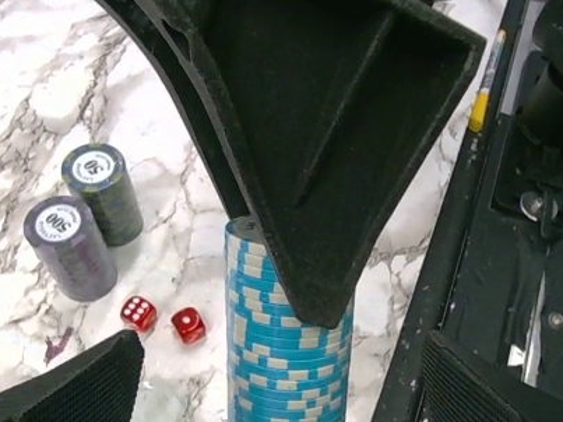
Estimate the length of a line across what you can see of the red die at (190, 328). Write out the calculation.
Actual span ≈ 2.2 cm
Edges: (182, 311), (197, 341)
Span in pixels = sqrt((197 - 182)^2 + (341 - 311)^2) = 34 px
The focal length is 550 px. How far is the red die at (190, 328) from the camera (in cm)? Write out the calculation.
Depth = focal length * actual span / span in pixels = 550 * 2.2 / 34 = 35.6 cm
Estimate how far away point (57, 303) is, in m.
0.37
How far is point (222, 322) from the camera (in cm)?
37.5
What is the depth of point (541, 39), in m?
0.39
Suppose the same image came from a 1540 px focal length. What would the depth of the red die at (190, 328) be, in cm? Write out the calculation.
Depth = focal length * actual span / span in pixels = 1540 * 2.2 / 34 = 99.6 cm
